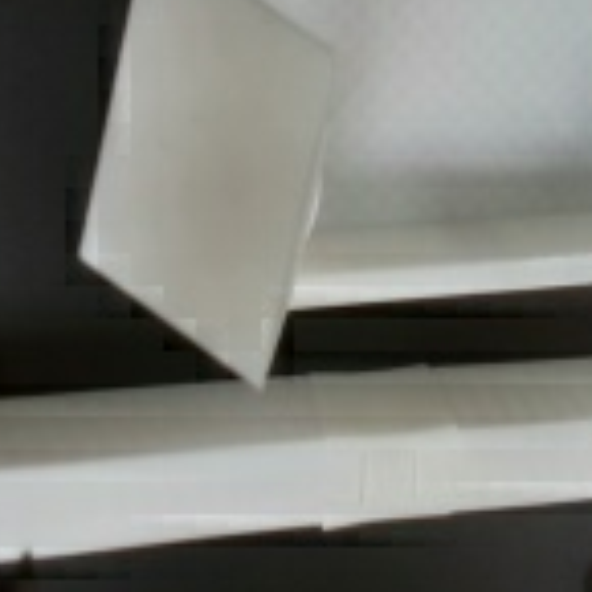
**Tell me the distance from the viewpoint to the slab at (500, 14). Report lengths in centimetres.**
around 24.3 centimetres

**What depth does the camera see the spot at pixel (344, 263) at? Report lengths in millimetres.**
around 230 millimetres

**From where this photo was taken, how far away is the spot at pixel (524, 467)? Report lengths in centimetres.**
around 25.6 centimetres

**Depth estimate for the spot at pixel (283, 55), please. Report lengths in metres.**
around 0.095 metres

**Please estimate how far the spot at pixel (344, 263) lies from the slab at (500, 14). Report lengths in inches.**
around 3.1 inches

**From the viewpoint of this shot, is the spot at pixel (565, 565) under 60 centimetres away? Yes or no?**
yes

